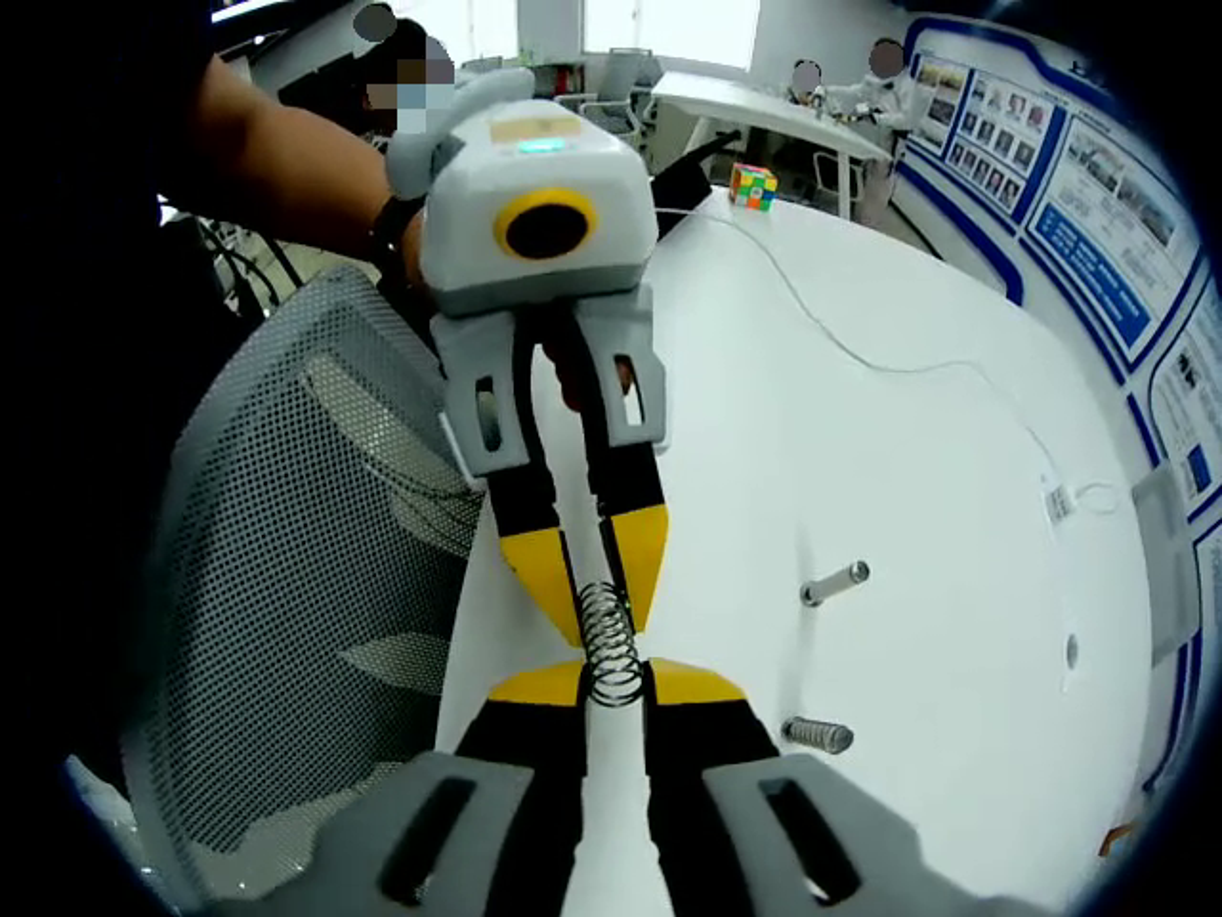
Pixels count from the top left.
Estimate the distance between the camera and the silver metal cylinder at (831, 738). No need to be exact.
Close to 5 inches.
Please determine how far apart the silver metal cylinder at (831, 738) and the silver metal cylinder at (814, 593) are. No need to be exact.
4 inches or so.
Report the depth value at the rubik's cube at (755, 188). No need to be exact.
Estimated at 18 inches.
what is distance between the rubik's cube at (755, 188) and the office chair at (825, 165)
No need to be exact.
Roughly 70 inches in a straight line.
